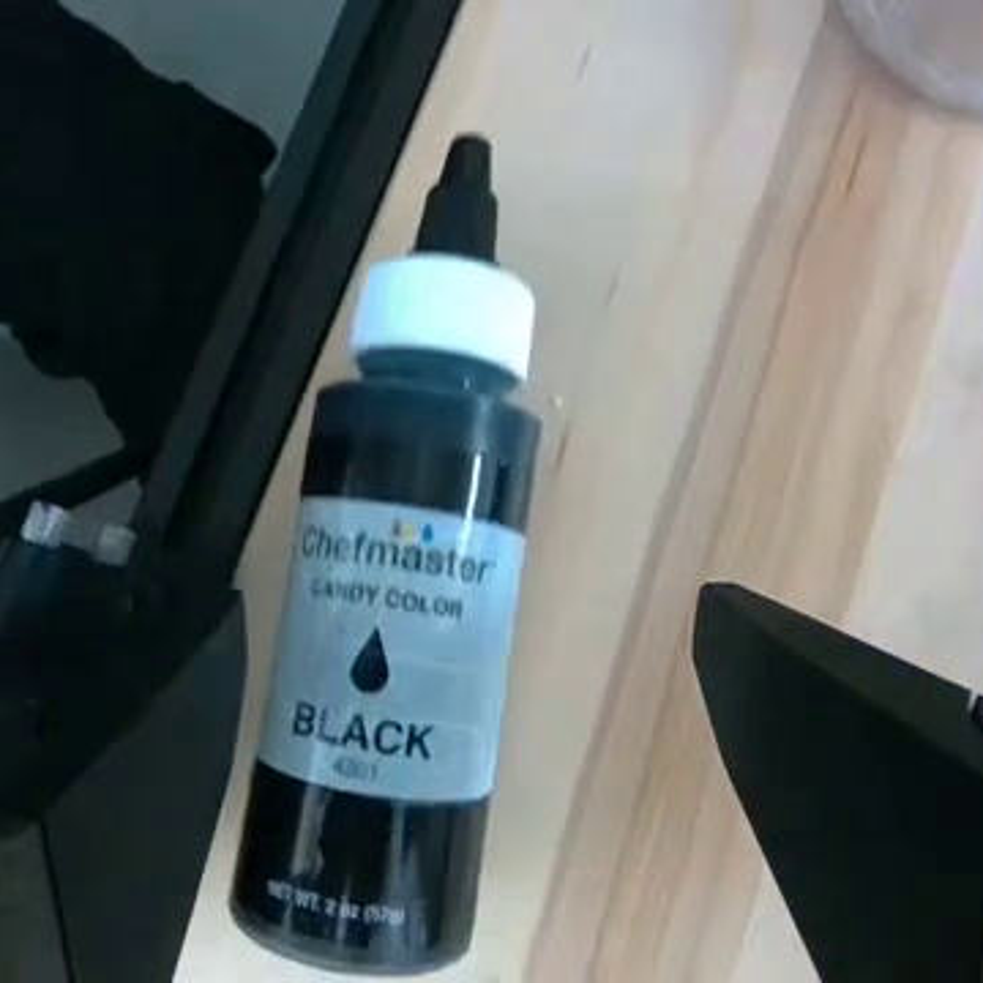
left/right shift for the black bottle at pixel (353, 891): left by 2 centimetres
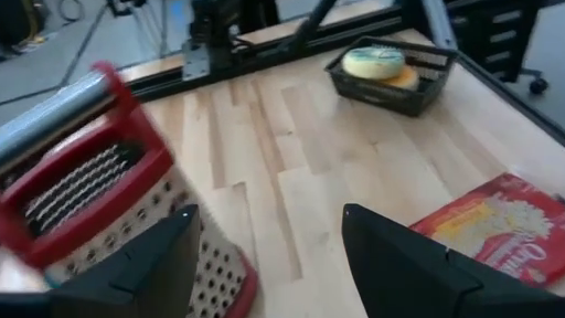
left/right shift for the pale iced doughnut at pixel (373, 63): right by 17 centimetres
